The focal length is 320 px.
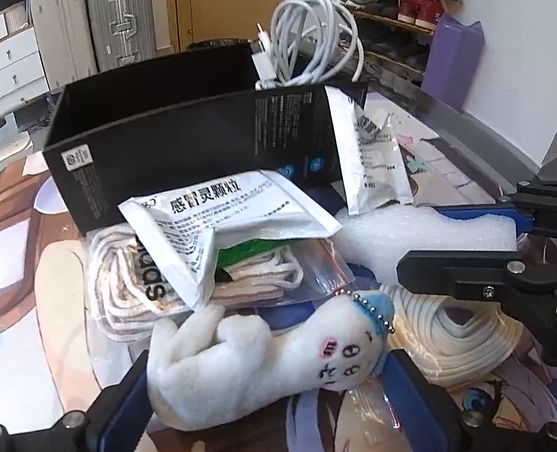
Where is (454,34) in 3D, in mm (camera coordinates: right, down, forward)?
(727, -834, 1012)

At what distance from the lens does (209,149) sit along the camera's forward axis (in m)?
0.155

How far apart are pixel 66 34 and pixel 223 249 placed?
6.084ft

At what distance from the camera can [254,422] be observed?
0.349 feet

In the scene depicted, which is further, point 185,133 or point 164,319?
point 185,133

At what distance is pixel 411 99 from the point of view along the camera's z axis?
0.424 meters

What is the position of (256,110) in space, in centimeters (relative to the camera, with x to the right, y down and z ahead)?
(-1.1, -5.8, 15.3)

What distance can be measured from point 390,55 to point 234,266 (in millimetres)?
1649

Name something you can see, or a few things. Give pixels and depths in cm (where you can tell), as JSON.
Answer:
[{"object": "desk", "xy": [18, 212], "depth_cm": 18.9}, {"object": "white plush", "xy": [262, 358], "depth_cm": 9.2}, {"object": "sachet", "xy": [220, 217]}, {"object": "foam block", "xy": [427, 243], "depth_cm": 12.7}, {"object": "bagged cord", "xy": [121, 285]}, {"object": "rope coil", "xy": [458, 337]}]

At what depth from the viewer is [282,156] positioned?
0.595 ft

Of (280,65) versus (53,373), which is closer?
(53,373)

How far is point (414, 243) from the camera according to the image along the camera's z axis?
0.128 m

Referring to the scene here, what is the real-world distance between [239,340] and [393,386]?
0.056 m

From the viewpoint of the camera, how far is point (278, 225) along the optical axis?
0.430 feet

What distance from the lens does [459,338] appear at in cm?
11.7

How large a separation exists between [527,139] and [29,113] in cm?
257.4

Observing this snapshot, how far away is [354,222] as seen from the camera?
0.151m

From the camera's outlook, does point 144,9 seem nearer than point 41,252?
No
